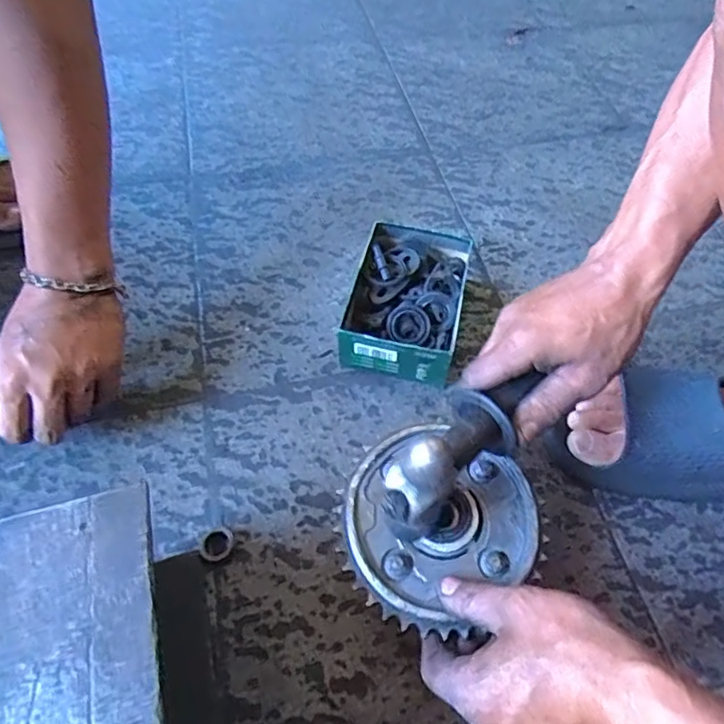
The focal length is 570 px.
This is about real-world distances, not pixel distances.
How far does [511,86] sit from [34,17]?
648 mm

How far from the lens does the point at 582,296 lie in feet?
1.146

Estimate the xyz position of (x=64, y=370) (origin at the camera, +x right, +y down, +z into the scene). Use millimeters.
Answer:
(-207, 4, 420)

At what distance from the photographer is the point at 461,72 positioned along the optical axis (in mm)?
814

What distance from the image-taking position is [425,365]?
500 millimetres

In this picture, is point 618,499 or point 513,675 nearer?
point 513,675

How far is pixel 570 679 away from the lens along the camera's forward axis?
29.3cm

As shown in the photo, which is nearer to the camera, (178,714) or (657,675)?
(657,675)

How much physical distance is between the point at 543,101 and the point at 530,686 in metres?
0.740

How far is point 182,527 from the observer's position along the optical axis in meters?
0.458

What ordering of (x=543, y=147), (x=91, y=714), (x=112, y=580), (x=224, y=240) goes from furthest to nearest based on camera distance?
(x=543, y=147) > (x=224, y=240) > (x=112, y=580) > (x=91, y=714)

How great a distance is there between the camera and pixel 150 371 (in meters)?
0.527

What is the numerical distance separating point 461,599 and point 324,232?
15.97 inches

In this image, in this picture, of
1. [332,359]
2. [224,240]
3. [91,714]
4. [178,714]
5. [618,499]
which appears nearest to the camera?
[91,714]

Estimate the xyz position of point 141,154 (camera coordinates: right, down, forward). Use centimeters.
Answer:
(-26.3, -25.1, 68.5)

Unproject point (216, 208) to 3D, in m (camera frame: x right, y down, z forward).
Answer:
(-0.162, -0.174, 0.640)

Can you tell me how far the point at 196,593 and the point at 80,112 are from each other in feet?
1.119

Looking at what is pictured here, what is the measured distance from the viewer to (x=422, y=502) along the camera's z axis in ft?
1.065

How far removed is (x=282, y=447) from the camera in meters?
0.492

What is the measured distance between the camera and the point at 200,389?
0.519 meters

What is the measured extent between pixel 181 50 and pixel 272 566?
0.725m

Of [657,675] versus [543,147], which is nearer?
[657,675]

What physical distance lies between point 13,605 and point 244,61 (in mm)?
746
